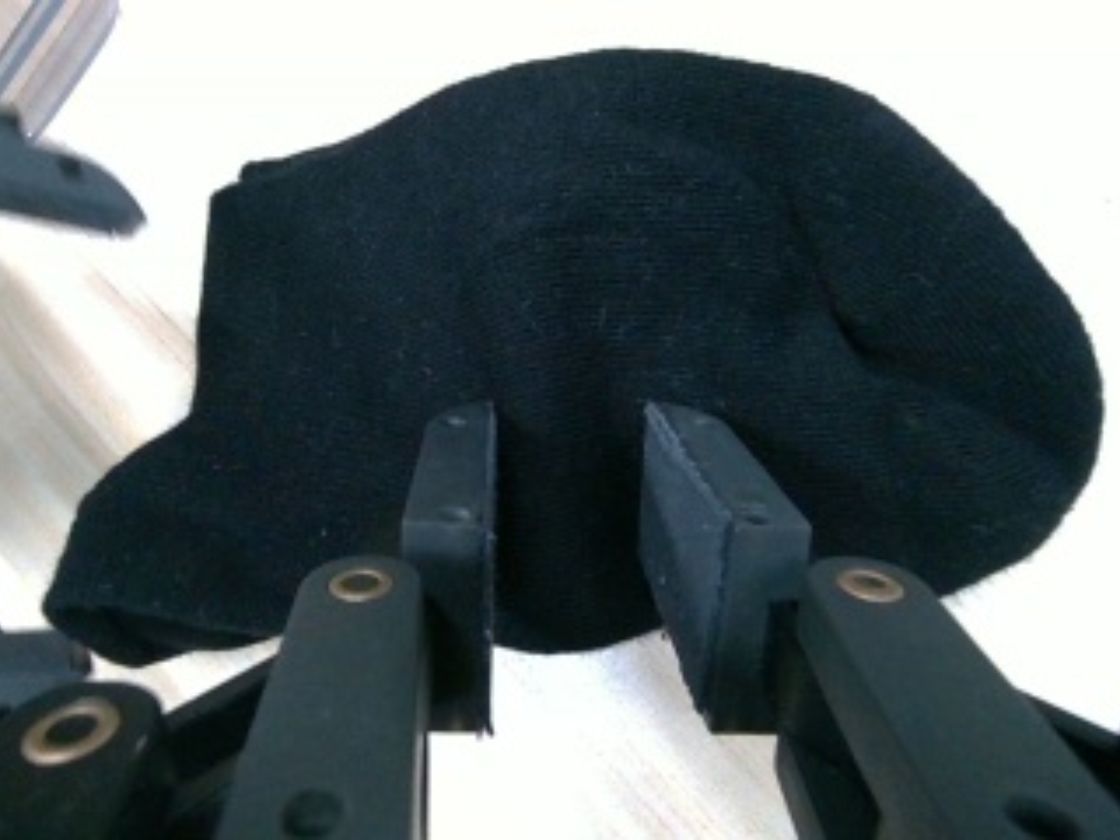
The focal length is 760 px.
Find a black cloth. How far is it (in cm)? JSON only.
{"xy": [635, 225], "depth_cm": 8.9}
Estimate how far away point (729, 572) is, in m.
0.071
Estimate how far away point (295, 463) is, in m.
0.118
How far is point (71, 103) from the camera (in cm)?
17.1
